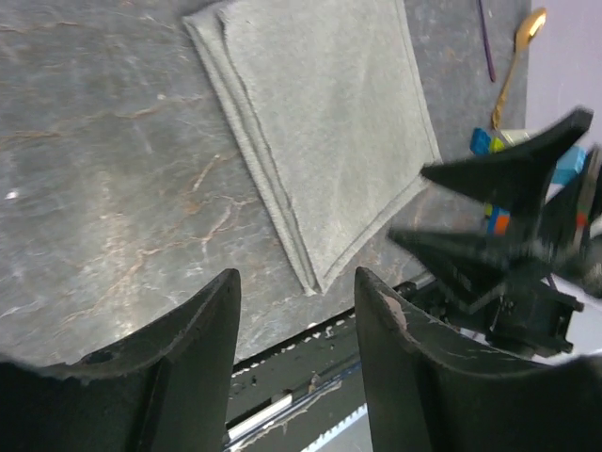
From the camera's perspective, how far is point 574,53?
63.6cm

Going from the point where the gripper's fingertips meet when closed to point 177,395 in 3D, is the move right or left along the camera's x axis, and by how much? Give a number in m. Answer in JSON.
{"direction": "left", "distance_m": 0.020}

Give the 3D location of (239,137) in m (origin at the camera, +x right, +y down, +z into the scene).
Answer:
(-0.047, -0.067, 0.308)

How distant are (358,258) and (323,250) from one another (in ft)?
0.188

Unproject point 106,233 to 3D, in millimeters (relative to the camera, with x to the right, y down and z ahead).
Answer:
(-123, 4, 256)

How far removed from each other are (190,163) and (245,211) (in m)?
0.060

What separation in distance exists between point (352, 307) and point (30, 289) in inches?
11.57

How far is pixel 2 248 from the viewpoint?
8.66 inches

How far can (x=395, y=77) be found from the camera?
431mm

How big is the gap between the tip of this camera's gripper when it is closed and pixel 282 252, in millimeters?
207

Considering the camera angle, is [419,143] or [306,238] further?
[419,143]

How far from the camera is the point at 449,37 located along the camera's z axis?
0.493m

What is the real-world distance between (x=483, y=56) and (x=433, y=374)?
604 mm

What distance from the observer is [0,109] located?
8.34 inches

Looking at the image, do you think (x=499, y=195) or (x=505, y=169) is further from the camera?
(x=499, y=195)

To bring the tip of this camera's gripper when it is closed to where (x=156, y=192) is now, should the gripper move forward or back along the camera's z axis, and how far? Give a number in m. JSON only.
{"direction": "forward", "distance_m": 0.124}

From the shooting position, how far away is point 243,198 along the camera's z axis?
12.64 inches

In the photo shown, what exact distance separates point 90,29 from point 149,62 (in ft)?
0.120

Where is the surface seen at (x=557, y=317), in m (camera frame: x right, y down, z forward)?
(0.278, 0.099, 0.437)

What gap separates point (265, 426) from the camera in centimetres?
36.2

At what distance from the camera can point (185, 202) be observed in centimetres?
28.9

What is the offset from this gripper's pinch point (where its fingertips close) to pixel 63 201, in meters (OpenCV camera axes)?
(-0.137, -0.033, 0.088)

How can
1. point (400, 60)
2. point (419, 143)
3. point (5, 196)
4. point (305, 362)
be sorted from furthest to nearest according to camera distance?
point (419, 143) > point (400, 60) > point (305, 362) > point (5, 196)

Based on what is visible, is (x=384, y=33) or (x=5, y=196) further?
(x=384, y=33)

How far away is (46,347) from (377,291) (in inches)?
8.67

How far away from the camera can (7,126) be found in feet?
0.706

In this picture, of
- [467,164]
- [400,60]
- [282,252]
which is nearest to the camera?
[467,164]
